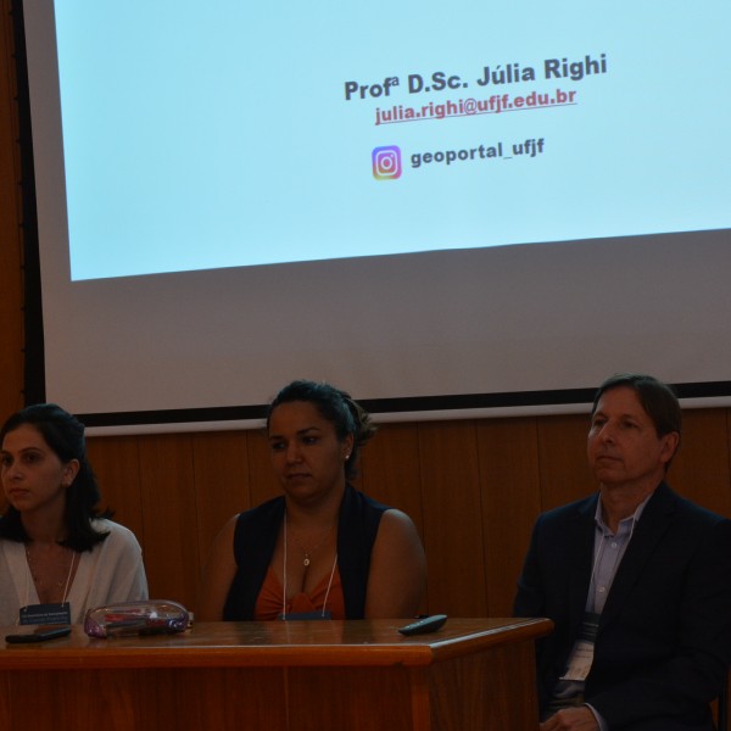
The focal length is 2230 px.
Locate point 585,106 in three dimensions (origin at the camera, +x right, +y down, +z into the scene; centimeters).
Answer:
(59, -69, 596)

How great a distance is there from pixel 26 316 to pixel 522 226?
188 cm

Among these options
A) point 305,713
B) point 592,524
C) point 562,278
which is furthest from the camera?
point 562,278

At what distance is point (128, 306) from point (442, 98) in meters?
1.31

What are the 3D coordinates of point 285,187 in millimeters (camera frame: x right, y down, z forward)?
(-234, -523, 6533)

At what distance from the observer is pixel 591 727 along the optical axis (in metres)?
4.37

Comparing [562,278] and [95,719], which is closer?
[95,719]

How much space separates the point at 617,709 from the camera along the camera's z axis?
4.37 m

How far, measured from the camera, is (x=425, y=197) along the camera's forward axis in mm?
6252

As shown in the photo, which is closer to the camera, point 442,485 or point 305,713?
point 305,713

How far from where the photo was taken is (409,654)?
3225 millimetres

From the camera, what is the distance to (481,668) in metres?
3.57

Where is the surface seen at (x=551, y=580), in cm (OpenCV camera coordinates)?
(41, 47, 489)

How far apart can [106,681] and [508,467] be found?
2800mm

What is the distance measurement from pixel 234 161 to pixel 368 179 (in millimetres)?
510

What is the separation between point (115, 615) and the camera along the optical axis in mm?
3915

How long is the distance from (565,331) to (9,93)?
2.26 m

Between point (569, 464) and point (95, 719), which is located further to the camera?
point (569, 464)

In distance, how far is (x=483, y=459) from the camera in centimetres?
638

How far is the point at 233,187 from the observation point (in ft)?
21.8

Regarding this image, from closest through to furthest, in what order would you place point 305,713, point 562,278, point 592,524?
point 305,713 → point 592,524 → point 562,278

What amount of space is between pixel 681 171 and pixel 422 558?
1.28 m

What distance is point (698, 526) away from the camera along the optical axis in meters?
4.67
